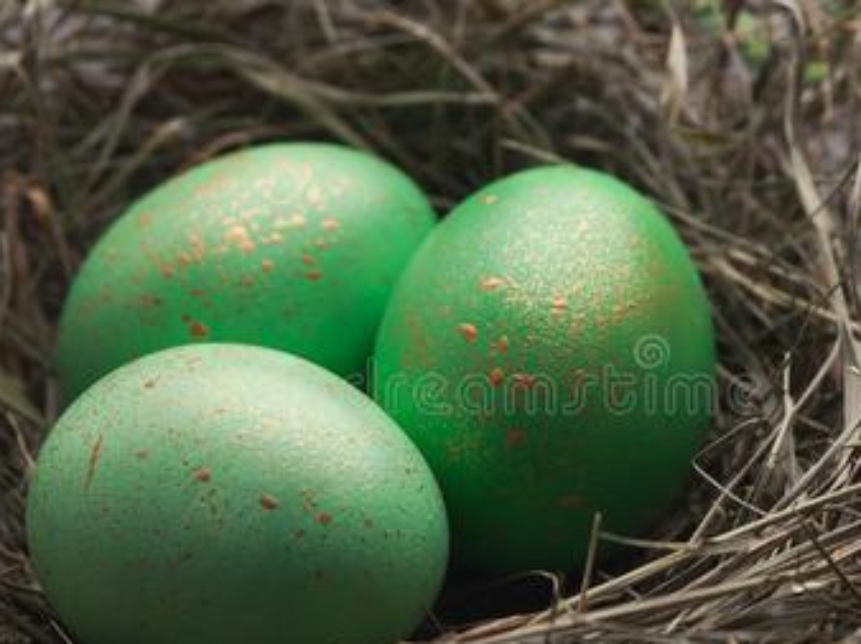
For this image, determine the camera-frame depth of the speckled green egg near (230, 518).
31.0 centimeters

